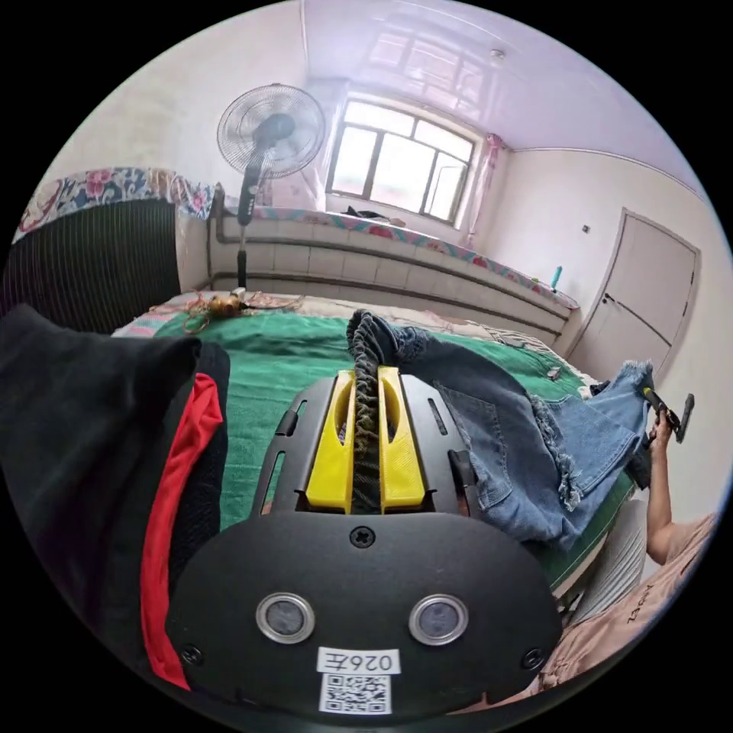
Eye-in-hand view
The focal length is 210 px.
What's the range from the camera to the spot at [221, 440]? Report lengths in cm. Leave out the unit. 19.3
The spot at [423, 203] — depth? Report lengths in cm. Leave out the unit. 300.8
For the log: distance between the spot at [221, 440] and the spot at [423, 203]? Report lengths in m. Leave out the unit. 4.299
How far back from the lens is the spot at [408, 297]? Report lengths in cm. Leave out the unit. 166.2
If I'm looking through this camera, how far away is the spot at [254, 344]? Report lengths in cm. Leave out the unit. 52.2
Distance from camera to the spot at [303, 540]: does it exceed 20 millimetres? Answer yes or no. yes
